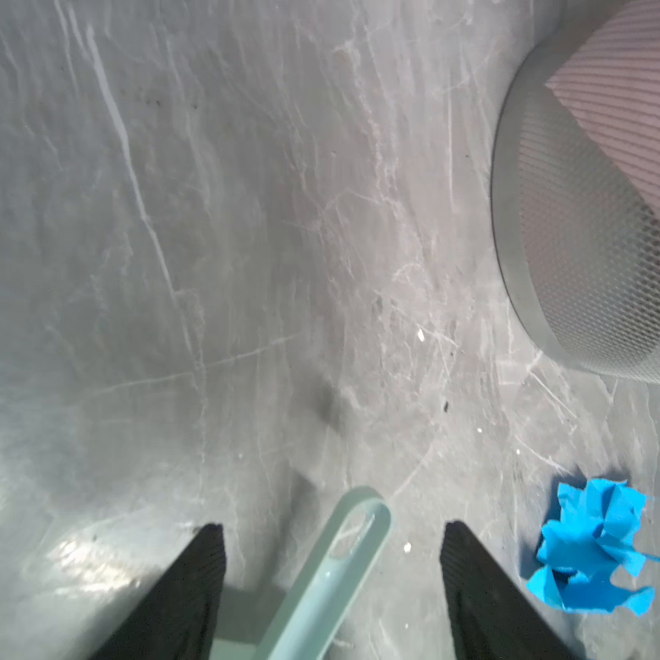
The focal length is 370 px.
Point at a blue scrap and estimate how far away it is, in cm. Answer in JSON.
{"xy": [587, 542], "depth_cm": 27.0}
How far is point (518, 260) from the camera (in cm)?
20.7
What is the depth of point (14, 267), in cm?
11.3
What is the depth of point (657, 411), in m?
0.325
